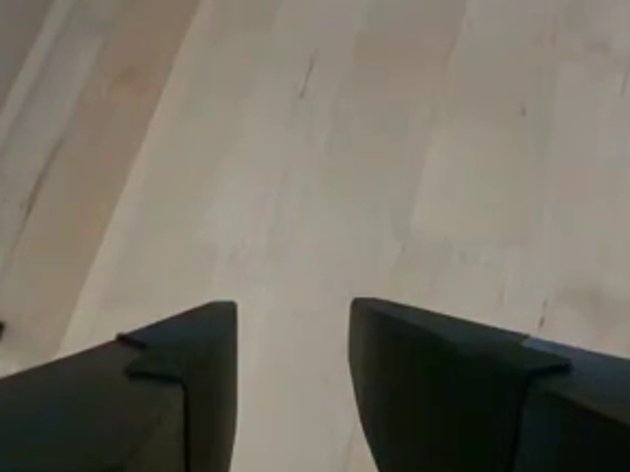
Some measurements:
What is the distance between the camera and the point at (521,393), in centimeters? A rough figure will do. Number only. 6
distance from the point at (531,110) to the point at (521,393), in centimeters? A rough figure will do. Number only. 28
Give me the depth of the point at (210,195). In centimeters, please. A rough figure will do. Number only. 33
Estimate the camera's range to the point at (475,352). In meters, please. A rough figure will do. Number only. 0.07
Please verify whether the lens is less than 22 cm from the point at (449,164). no
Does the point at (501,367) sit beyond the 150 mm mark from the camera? no
